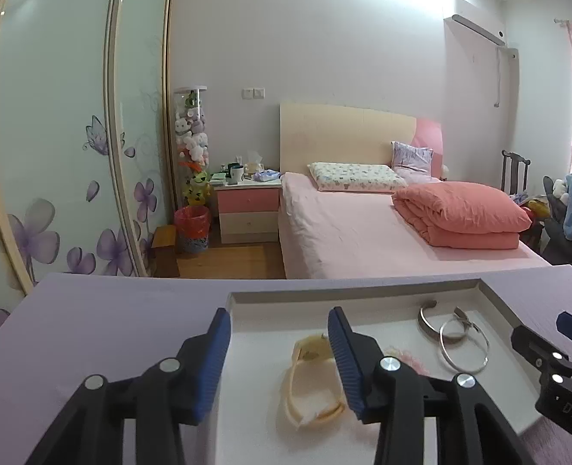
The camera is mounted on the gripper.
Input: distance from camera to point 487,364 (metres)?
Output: The depth is 0.19 m.
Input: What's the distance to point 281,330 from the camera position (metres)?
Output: Point 281,330 sits about 0.25 m away.
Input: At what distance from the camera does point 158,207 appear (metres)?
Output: I'd say 1.74 m.
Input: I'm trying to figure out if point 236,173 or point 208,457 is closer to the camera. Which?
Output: I'd say point 208,457.
